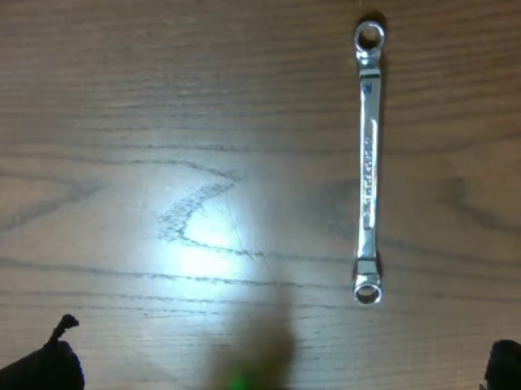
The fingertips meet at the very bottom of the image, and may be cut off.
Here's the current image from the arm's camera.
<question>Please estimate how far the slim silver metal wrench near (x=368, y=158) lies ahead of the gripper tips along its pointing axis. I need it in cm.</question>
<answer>~16.0 centimetres.</answer>
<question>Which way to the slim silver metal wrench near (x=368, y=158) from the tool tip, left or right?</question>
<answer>Right.</answer>
